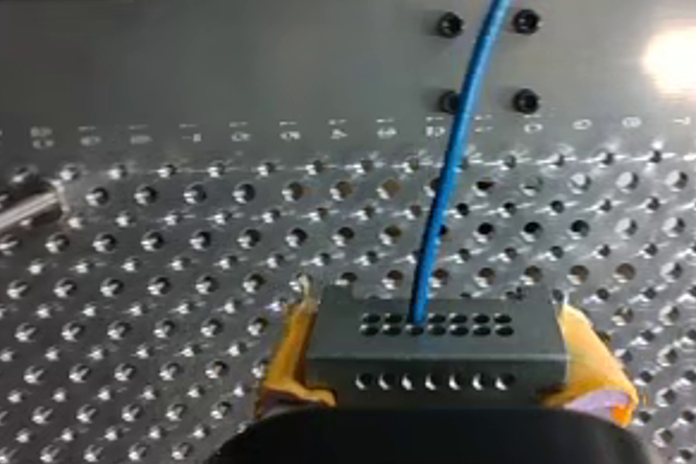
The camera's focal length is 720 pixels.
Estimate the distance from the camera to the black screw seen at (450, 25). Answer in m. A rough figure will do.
Depth: 0.28 m.
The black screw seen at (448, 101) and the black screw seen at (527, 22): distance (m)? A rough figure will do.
0.04 m
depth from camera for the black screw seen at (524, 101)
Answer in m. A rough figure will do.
0.29 m.
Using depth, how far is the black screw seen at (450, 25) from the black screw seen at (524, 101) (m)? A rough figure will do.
Around 0.04 m, point to point.
